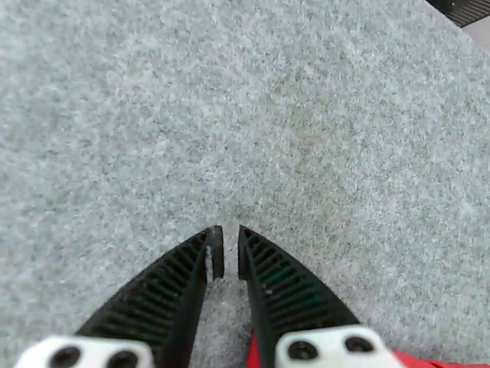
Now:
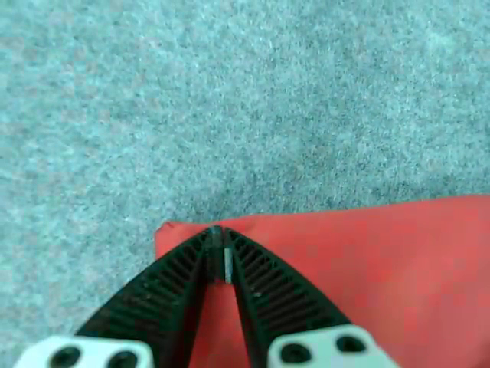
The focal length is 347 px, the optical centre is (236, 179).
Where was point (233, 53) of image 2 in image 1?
[330, 185]
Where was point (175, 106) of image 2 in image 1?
[280, 217]
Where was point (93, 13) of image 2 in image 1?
[243, 132]
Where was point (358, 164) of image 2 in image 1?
[395, 295]
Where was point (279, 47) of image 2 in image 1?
[361, 189]
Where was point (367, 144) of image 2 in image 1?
[405, 280]
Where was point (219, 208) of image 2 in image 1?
hidden
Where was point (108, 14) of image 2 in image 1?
[252, 135]
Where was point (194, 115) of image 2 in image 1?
[291, 228]
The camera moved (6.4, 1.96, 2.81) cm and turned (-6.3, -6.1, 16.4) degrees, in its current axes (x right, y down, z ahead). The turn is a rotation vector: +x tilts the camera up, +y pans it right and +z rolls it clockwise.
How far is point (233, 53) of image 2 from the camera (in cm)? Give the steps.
Same point in image 1: (330, 185)
Lens distortion: small
With the camera's turn undone = (330, 185) rotated by (6.3, 6.1, -16.4) degrees = (364, 113)
Disparity in x = 364 - 233 = 131 px
Pixels from centre = 364 - 236 = 128 px
Depth = (focal length * move right - pixels from centre * move ahead) / disparity = (347 * 6.4 - 128 * 2.81) / 131 = (2220.8 - 359.68) / 131 = 1861.12 / 131 = 14.2 cm
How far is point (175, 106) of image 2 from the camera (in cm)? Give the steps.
Same point in image 1: (280, 217)
Lens distortion: small
With the camera's turn undone = (280, 217) rotated by (6.3, 6.1, -16.4) degrees = (321, 160)
Disparity in x = 321 - 175 = 146 px
Pixels from centre = 321 - 236 = 85 px
Depth = (focal length * move right - pixels from centre * move ahead) / disparity = (347 * 6.4 - 85 * 2.81) / 146 = (2220.8 - 238.85) / 146 = 1981.95 / 146 = 13.6 cm
